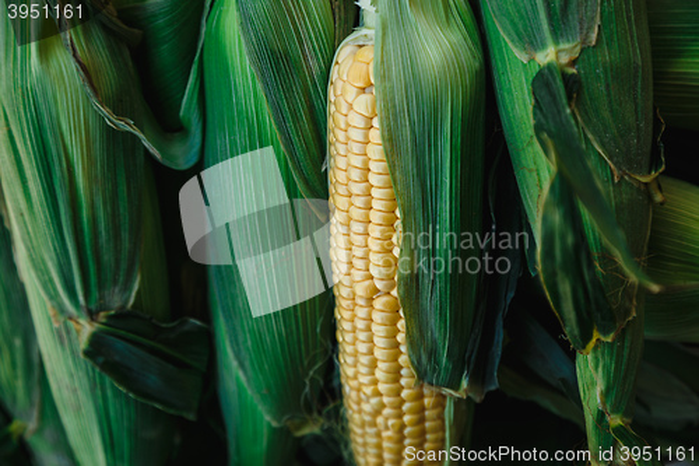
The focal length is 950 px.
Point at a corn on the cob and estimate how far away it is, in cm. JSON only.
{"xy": [371, 279], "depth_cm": 39.3}
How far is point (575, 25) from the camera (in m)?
0.345
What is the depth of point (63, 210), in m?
0.414
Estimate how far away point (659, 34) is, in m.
0.378
